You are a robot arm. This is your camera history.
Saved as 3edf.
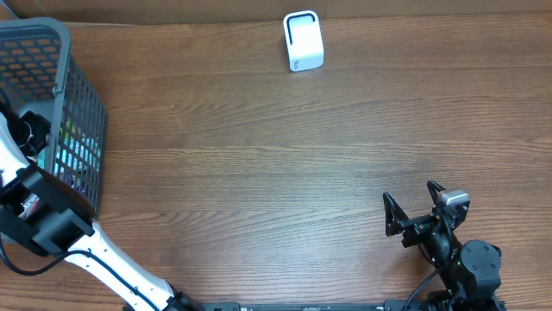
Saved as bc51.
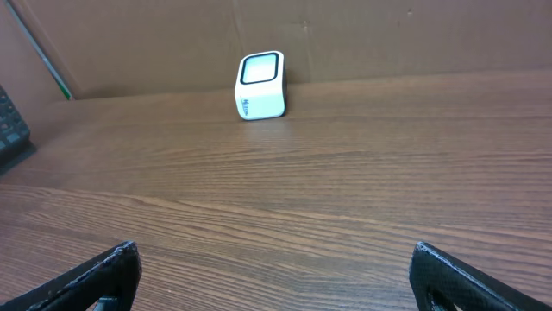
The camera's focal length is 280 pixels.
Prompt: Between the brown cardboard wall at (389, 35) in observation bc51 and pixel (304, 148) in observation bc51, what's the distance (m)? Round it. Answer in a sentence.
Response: The distance is about 0.30 meters.

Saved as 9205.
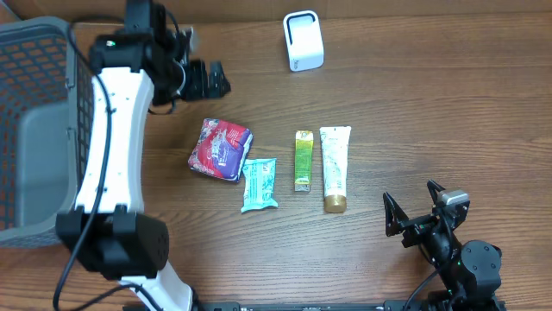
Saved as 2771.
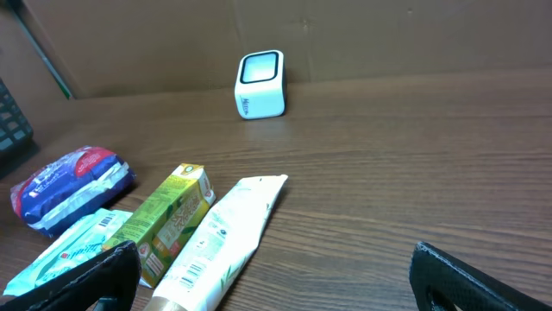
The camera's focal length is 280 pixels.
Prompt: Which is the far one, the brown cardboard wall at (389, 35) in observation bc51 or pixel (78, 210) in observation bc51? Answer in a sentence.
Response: The more distant is the brown cardboard wall at (389, 35) in observation bc51.

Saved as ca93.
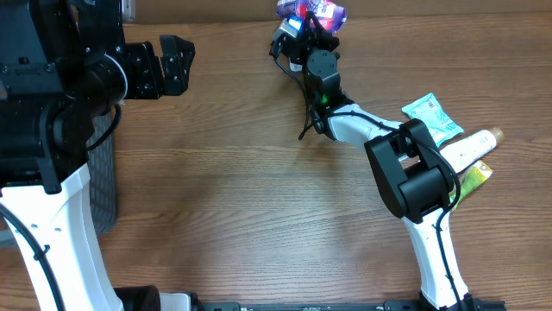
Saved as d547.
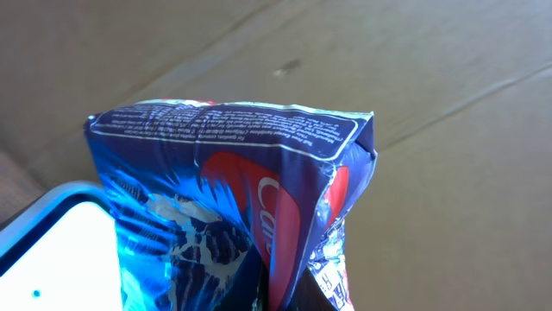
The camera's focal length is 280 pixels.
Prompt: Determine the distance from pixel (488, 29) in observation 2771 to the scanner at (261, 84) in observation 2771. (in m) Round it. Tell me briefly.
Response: ~0.41 meters

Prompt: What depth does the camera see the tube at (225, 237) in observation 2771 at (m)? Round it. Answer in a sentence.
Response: I'd say 0.28 meters.

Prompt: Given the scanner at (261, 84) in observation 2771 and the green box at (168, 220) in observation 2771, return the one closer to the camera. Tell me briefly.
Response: Closer: the green box

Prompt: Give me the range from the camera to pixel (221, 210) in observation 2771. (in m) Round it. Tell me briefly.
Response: Estimated at 0.31 meters.

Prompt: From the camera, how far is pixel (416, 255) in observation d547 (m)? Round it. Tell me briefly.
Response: About 0.29 meters.

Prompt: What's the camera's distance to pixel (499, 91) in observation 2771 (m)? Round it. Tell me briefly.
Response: 0.45 meters, roughly.

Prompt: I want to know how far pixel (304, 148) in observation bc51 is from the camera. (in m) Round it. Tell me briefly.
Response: Roughly 0.43 meters from the viewpoint.

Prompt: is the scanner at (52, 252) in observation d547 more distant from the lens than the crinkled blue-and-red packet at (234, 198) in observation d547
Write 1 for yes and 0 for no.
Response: 1

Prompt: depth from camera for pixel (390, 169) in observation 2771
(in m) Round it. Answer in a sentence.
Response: The depth is 0.35 meters.

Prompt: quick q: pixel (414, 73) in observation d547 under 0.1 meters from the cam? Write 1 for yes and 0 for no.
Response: 0

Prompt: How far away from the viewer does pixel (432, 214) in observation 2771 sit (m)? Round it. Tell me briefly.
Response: Roughly 0.29 meters.

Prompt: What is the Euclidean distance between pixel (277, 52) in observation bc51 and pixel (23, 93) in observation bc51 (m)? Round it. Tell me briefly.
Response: Around 0.87 meters, point to point.

